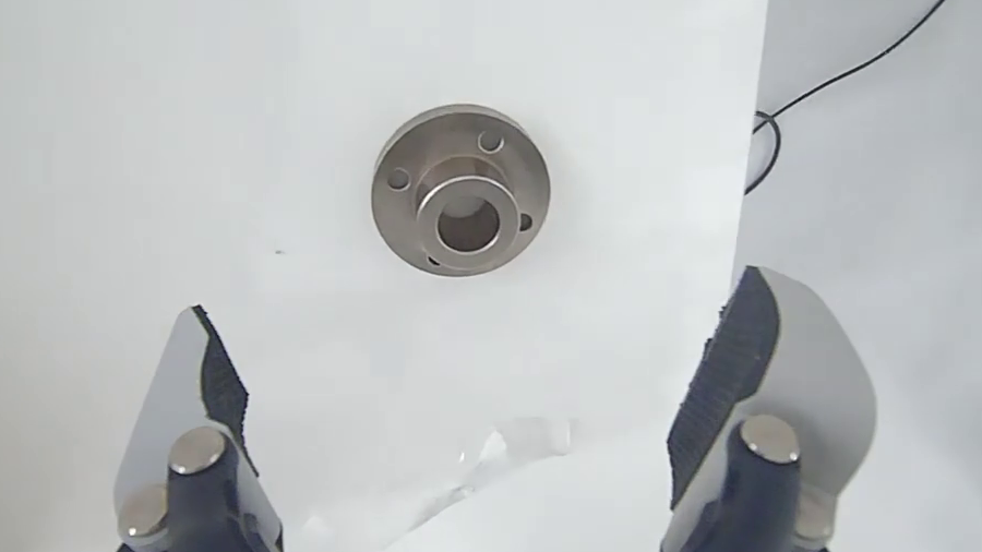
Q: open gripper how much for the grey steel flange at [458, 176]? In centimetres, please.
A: 5.3 centimetres
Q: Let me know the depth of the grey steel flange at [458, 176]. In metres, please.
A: 0.145 metres
